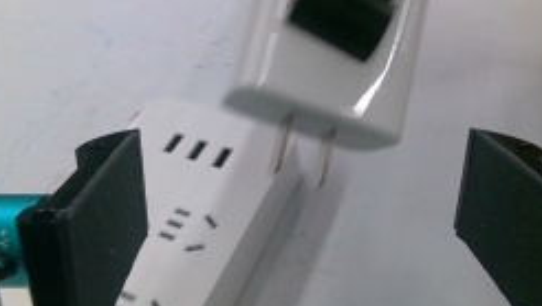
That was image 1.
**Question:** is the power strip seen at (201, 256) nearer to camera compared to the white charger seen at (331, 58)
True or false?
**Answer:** False

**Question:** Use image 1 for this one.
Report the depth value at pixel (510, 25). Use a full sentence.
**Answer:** Measured from the camera, pixel (510, 25) is 334 millimetres away.

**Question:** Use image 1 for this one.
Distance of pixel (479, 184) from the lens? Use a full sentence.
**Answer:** Measured from the camera, pixel (479, 184) is 105 millimetres away.

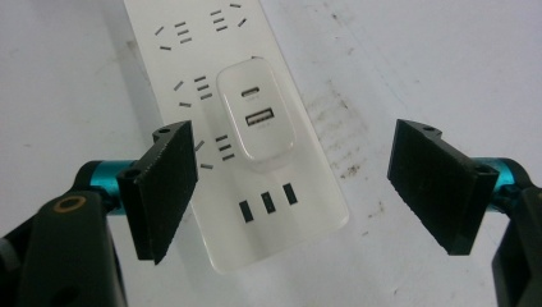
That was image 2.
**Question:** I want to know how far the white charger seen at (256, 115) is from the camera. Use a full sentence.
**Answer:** The camera is separated from the white charger seen at (256, 115) by 166 millimetres.

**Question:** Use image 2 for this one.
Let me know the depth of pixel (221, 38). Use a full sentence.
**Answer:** Pixel (221, 38) lies at roughly 179 millimetres from the camera.

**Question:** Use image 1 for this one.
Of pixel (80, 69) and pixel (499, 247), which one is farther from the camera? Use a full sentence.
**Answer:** For pixel (499, 247) versus pixel (80, 69), the deeper object is pixel (80, 69).

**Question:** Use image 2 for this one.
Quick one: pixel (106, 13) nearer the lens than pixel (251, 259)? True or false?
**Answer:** False

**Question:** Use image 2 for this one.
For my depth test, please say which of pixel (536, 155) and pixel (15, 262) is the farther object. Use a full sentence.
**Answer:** Between pixel (15, 262) and pixel (536, 155), the one that lies farther from the camera is pixel (536, 155).

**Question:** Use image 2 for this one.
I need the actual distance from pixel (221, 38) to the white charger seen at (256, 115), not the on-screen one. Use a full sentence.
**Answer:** The vector from pixel (221, 38) to the white charger seen at (256, 115) has a length of 58 millimetres.

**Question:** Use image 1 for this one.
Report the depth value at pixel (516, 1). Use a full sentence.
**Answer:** The photo places pixel (516, 1) at a depth of 356 millimetres.

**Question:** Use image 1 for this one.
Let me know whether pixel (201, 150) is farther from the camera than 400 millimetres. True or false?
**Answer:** False

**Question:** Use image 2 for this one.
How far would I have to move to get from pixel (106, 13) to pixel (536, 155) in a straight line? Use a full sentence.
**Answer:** The vector from pixel (106, 13) to pixel (536, 155) has a length of 341 millimetres.

